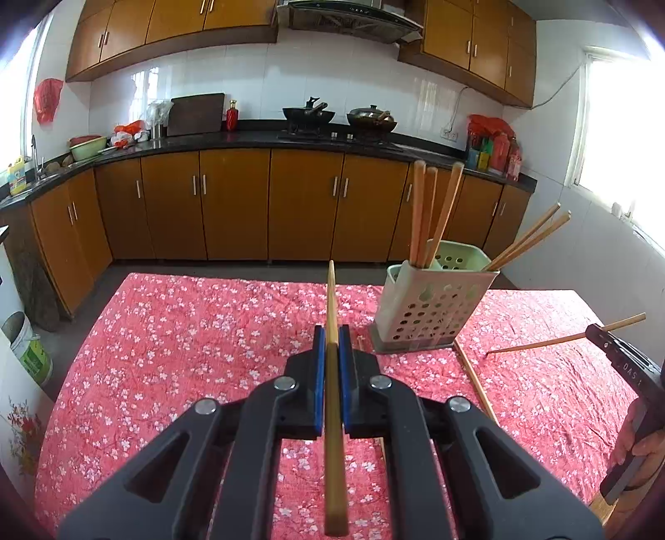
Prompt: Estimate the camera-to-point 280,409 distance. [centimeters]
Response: 6.8

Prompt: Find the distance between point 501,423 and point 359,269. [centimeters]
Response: 142.8

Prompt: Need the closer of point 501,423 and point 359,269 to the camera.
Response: point 501,423

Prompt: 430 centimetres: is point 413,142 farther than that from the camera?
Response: No.

